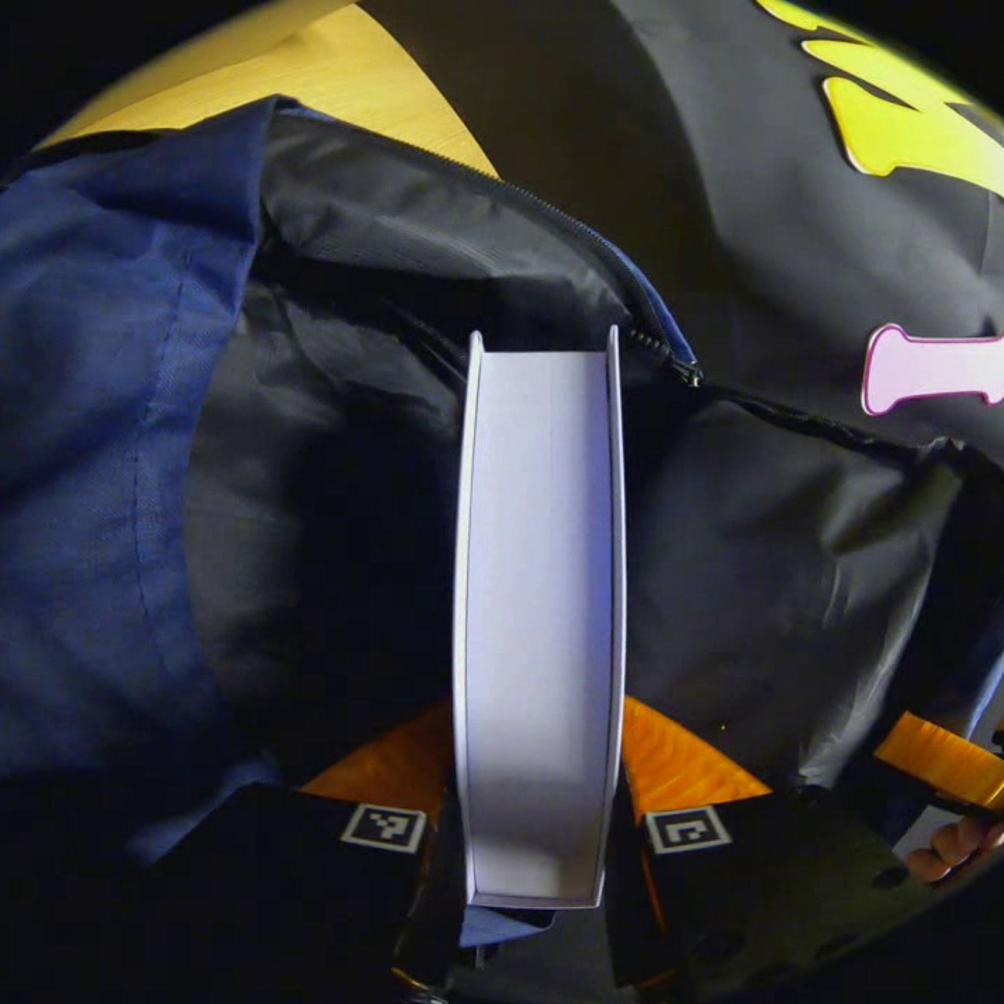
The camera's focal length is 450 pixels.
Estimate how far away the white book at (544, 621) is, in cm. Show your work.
True size ≈ 3.9 cm
Edges: (453, 621), (625, 621)
Apparent size = 625 - 453 = 172 px
Depth = focal length × true size / apparent size = 450 × 3.9 / 172 = 10.2 cm
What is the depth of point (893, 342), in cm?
37.9
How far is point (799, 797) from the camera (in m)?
0.062
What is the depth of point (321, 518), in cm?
14.3
